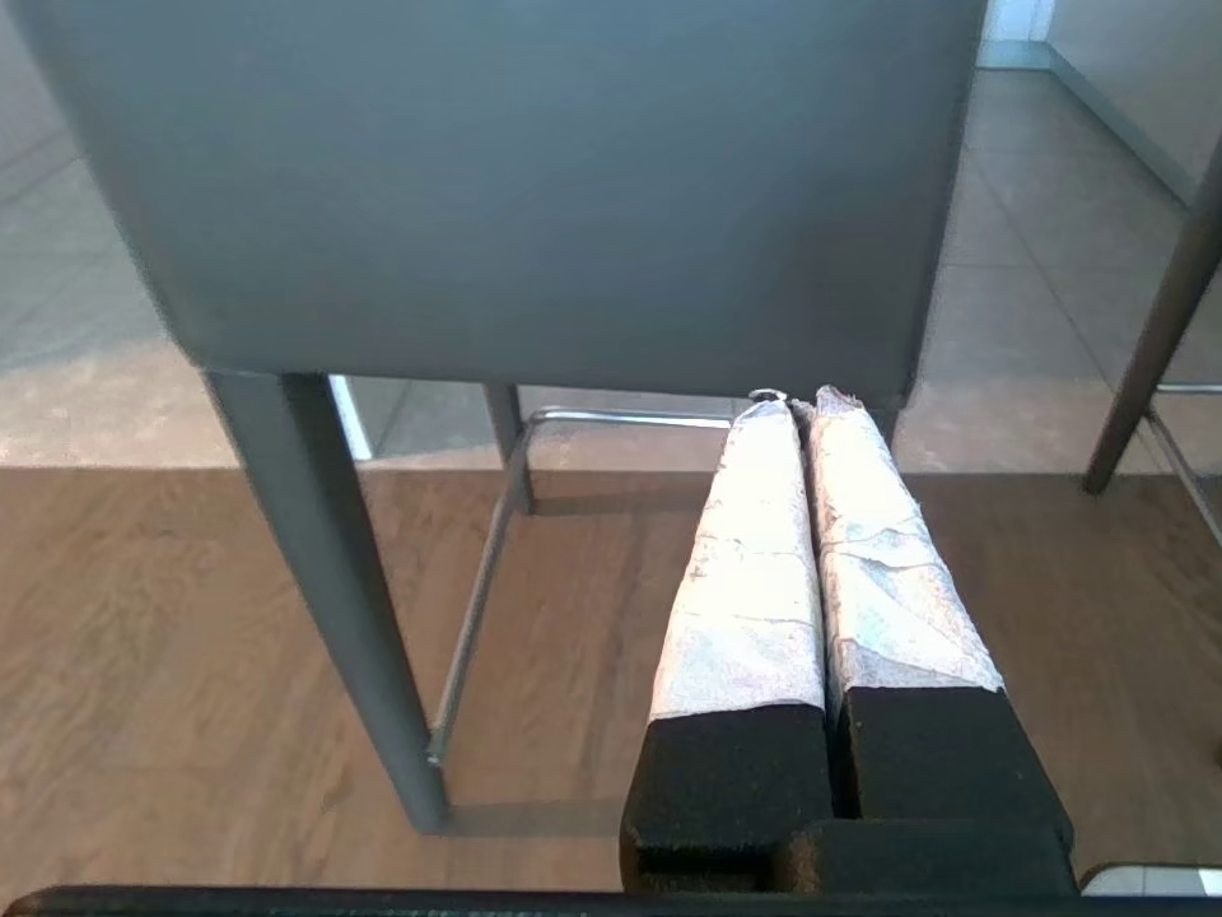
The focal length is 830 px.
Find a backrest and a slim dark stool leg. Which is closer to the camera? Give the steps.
Backrest: at (545, 192), depth ≈ 33.6 cm
Slim dark stool leg: at (279, 412), depth ≈ 44.2 cm
Comparison: 33.6 < 44.2
Closer to the camera: backrest
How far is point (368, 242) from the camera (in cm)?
35.8
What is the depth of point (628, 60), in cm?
29.7
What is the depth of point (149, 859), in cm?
74.5
